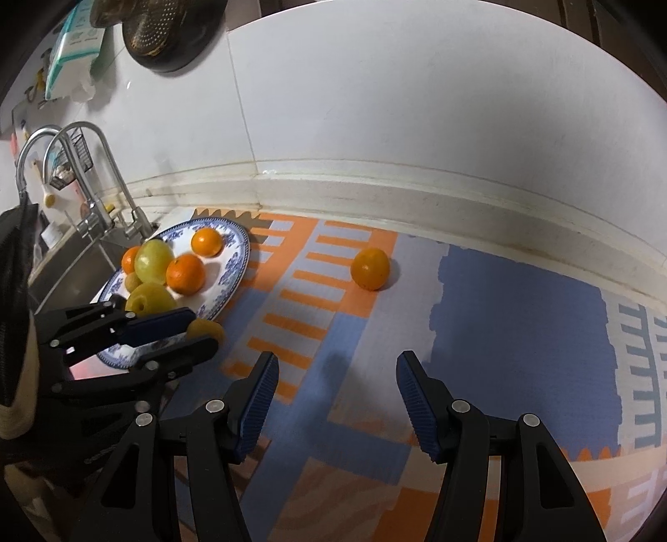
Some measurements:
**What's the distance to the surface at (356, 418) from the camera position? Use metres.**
It's about 0.137m away.

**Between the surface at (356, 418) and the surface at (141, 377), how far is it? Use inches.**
Roughly 4.7in in a straight line.

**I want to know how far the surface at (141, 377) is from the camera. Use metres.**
Estimated at 0.090m.

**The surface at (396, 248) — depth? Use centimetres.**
The depth is 22.9cm.

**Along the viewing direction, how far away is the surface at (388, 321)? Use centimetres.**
It's roughly 18.2cm from the lens.

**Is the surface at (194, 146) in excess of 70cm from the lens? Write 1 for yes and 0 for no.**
0

